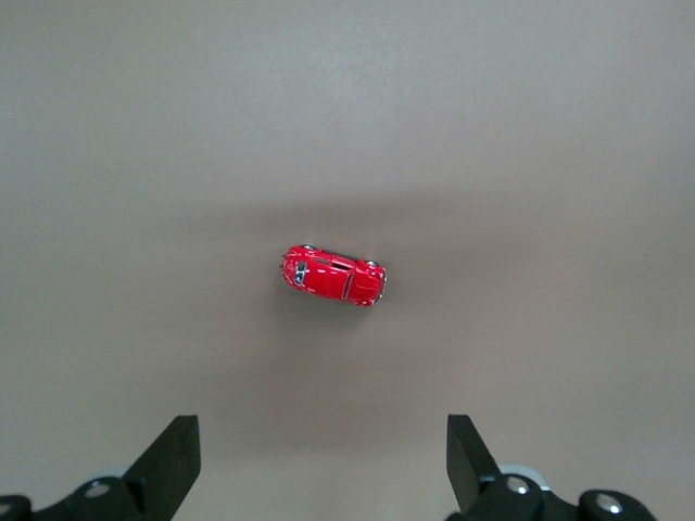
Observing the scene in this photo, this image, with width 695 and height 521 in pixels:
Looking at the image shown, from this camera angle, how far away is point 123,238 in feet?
1.46

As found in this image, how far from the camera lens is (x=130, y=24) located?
0.39 m

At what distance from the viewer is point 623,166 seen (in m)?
0.43

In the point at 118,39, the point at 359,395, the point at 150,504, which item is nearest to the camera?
the point at 150,504

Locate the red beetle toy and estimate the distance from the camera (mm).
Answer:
[333, 275], 407 mm

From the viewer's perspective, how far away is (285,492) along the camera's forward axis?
0.53m

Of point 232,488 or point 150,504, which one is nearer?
point 150,504

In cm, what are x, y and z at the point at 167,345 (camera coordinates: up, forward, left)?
(-9.2, 47.8, 20.9)

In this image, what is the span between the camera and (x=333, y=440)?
0.51 meters

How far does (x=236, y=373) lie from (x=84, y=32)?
37.5cm

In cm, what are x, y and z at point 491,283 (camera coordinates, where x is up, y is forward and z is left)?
(-2.1, 46.5, -15.5)

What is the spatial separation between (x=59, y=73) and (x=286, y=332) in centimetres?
33.9

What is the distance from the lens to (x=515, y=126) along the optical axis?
41.6 centimetres

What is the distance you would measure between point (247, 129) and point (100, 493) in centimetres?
37.0

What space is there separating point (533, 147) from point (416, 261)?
165mm

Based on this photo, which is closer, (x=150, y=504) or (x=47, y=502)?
(x=150, y=504)

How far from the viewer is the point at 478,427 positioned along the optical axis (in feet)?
1.68

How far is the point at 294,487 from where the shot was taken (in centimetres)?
53.0
